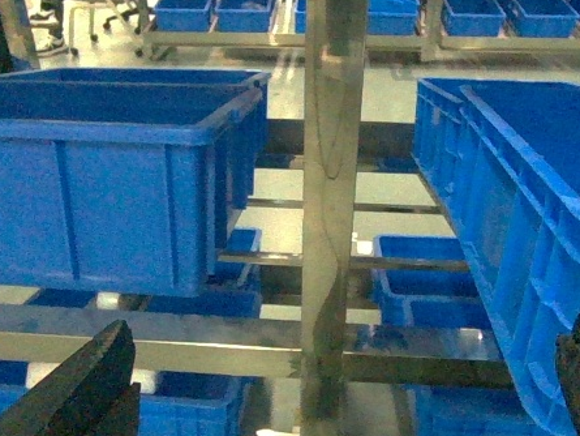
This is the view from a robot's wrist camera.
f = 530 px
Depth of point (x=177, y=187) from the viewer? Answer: 48.1 centimetres.
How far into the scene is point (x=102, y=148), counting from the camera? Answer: 46.9 centimetres.
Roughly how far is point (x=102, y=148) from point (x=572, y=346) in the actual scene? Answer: 44.0 centimetres.
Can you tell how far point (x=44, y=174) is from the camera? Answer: 48.4 centimetres.
